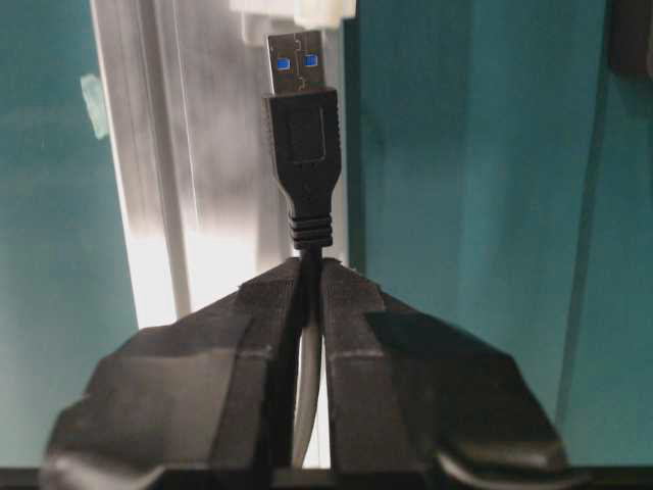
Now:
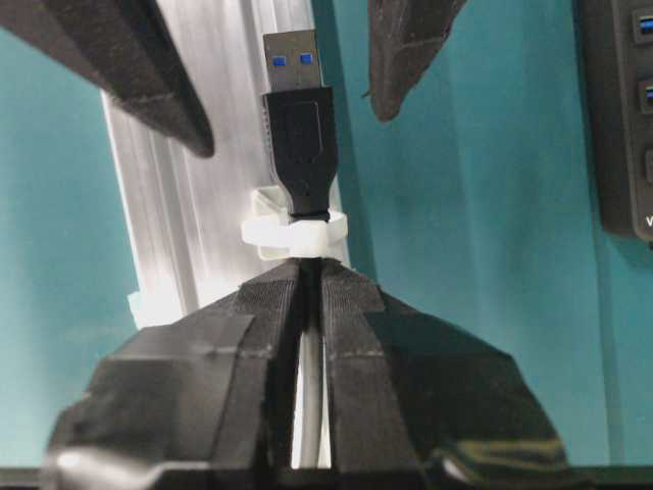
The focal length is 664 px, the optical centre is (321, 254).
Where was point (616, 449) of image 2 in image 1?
[575, 300]
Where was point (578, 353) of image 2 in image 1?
[557, 200]
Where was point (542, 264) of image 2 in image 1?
[540, 101]
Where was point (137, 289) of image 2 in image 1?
[91, 74]
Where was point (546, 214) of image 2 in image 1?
[554, 45]
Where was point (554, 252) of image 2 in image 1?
[555, 89]
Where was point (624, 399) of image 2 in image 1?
[593, 252]
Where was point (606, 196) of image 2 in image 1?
[622, 32]
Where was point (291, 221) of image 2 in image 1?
moved
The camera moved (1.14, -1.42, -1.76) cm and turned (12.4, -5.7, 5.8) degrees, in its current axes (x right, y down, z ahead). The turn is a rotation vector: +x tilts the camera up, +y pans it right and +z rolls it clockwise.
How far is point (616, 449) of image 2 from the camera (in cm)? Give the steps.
In image 1: (575, 300)
Lens distortion: small
Corrected for the turn = (575, 300) rotated by (-12.4, 5.7, -5.8) degrees = (676, 422)
Parallax in x = 676 - 616 = 60 px
Pixels from centre = 676 - 321 = 355 px
Depth = (focal length · move right - pixels from centre · move ahead) / parallax = (664 · 1.14 - 355 · (-1.76)) / 60 = (756.96 - (-624.8)) / 60 = 1381.76 / 60 = 23.0 cm
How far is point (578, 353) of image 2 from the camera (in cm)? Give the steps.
In image 1: (557, 200)
Lens distortion: small
Corrected for the turn = (557, 200) rotated by (-12.4, 5.7, -5.8) degrees = (635, 317)
Parallax in x = 635 - 578 = 57 px
Pixels from centre = 635 - 321 = 314 px
Depth = (focal length · move right - pixels from centre · move ahead) / parallax = (664 · 1.14 - 314 · (-1.76)) / 57 = (756.96 - (-552.64)) / 57 = 1309.6 / 57 = 23.0 cm
